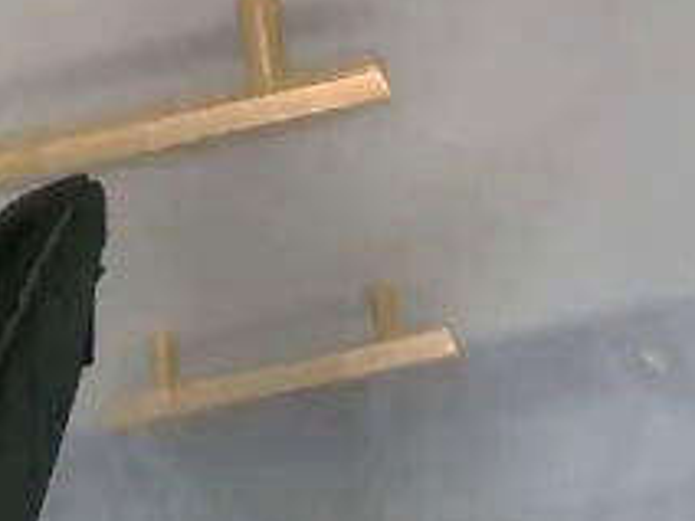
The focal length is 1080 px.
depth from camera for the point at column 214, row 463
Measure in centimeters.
70.9 centimeters
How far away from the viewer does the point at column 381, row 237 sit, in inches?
17.6 inches
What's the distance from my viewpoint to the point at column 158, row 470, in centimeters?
71.5 centimeters
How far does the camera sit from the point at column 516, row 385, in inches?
26.9 inches
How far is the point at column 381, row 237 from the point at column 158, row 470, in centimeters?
33.4 centimeters
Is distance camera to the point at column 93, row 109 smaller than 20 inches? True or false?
true
